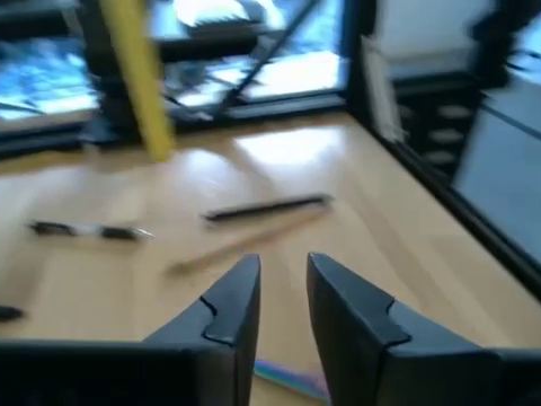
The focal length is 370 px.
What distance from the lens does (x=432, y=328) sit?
64mm

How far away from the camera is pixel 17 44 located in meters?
0.726

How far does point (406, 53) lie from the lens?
2.091ft

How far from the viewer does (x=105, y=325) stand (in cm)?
29.6

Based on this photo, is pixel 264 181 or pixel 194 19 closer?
pixel 264 181

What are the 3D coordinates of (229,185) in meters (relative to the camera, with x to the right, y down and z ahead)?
(-0.053, -0.022, 0.454)

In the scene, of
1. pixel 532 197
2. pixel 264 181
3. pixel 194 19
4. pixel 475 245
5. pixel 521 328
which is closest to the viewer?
pixel 521 328

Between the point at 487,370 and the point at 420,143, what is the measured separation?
693 mm

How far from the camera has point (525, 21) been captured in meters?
0.594

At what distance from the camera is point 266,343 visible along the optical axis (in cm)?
28.4

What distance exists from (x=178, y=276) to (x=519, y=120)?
264.0cm

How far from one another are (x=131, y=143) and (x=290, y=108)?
0.837ft

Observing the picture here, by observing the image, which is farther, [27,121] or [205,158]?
[27,121]

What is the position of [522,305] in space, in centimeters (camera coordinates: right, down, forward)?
(20.5, 8.4, 31.4)

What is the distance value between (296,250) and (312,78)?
411mm

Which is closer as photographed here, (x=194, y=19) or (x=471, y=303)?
(x=471, y=303)

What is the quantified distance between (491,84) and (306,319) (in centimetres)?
57.5

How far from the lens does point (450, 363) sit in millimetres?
41

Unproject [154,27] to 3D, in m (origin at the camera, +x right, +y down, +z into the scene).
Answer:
(-0.266, -0.403, 0.818)

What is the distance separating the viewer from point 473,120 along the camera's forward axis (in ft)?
2.198

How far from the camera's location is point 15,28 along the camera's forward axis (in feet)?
2.291

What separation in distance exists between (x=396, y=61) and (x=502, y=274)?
0.431 meters

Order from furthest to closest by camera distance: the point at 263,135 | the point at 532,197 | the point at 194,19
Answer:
the point at 532,197 → the point at 194,19 → the point at 263,135
